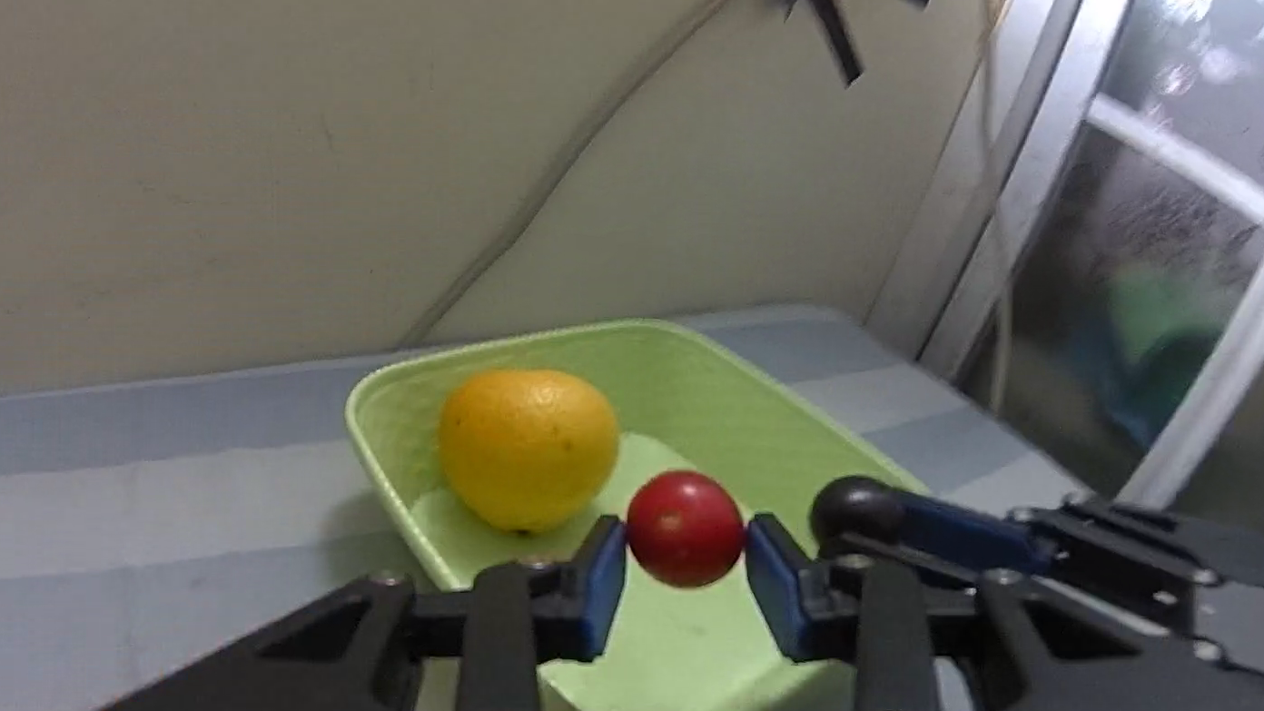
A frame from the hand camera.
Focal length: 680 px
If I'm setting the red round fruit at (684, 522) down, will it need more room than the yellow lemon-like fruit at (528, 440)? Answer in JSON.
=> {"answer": "no"}
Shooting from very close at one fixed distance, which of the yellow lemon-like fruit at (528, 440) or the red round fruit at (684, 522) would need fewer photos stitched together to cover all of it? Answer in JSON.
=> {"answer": "the red round fruit"}
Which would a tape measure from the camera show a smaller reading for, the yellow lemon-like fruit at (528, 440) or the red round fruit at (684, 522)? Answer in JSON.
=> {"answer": "the red round fruit"}
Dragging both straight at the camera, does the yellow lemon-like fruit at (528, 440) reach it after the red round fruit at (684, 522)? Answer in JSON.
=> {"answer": "yes"}
